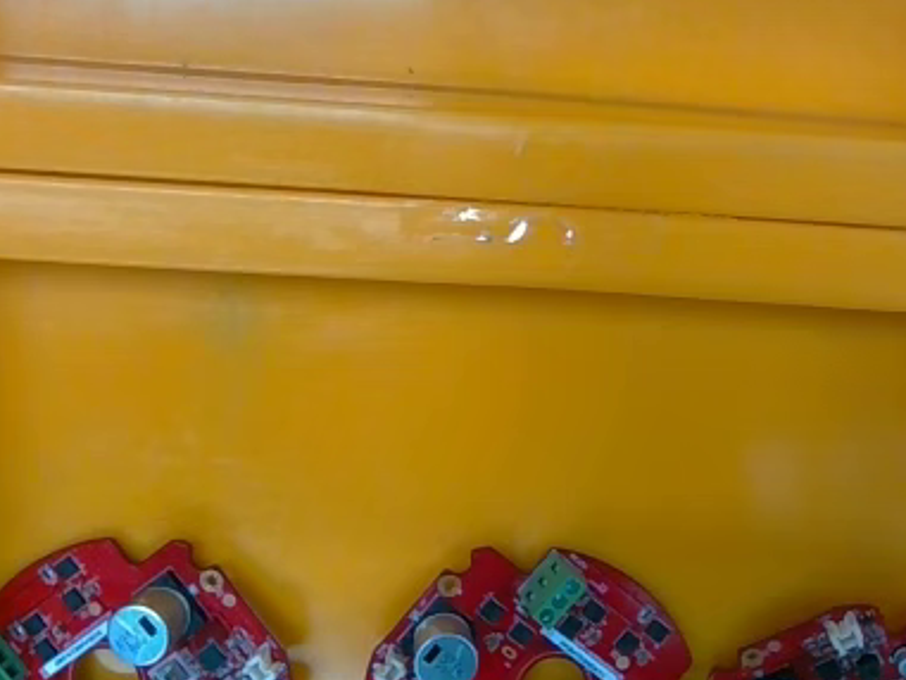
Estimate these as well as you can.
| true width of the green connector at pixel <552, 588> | 17 mm |
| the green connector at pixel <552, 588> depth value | 249 mm |
